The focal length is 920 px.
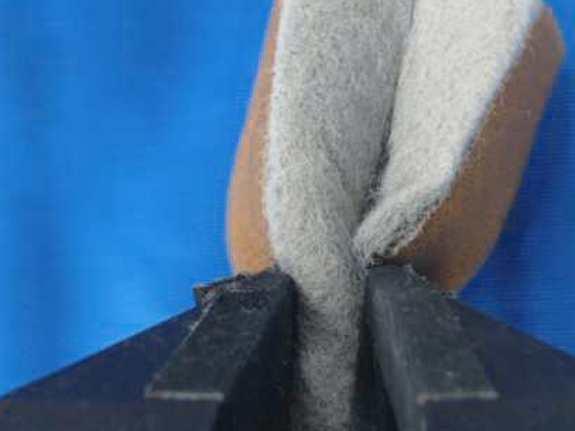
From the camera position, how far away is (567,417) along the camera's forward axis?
3.12 inches

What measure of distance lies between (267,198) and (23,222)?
6.8cm

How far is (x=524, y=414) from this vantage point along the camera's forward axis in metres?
0.080

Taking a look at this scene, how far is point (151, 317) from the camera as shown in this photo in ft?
0.612

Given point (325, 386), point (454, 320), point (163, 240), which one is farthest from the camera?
point (163, 240)

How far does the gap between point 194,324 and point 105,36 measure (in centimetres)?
10.7

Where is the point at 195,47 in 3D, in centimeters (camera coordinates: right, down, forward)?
(-1.9, -3.6, 19.9)

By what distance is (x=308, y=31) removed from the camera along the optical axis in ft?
0.528

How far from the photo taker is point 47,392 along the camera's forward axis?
8.8 centimetres

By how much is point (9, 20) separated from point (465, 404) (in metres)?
0.158

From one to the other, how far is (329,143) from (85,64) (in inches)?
2.78

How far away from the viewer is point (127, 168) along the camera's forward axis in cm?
19.5

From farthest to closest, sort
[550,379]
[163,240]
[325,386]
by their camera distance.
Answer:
[163,240]
[325,386]
[550,379]

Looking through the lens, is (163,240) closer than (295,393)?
No

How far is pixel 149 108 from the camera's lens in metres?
0.197

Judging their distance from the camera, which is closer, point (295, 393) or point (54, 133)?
point (295, 393)

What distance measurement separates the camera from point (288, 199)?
0.153 m

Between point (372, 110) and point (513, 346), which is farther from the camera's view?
point (372, 110)

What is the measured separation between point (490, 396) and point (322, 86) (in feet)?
0.281

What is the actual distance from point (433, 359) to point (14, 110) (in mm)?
136

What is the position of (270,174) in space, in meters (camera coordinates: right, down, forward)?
(-0.003, -0.007, 0.155)

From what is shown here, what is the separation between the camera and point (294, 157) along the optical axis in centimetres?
15.5

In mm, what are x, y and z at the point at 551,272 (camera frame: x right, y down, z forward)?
(51, 11, 175)
